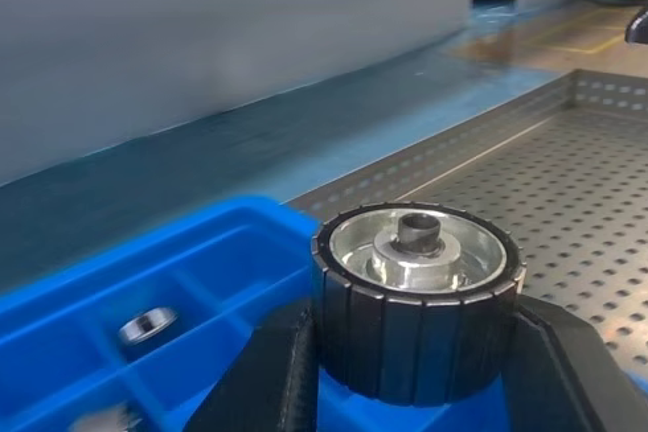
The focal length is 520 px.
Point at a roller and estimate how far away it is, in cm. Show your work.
Position in the image: (415, 295)
Opposite edges: (316, 304), (512, 304)
Size in pixels = 512 - 316 = 196 px
Physical size: about 3.1 cm
Depth = focal length * physical size / size in pixels = 520 * 3.1 / 196 = 8.2 cm
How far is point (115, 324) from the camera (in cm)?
26.0
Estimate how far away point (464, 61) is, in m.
0.76
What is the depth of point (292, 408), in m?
0.07
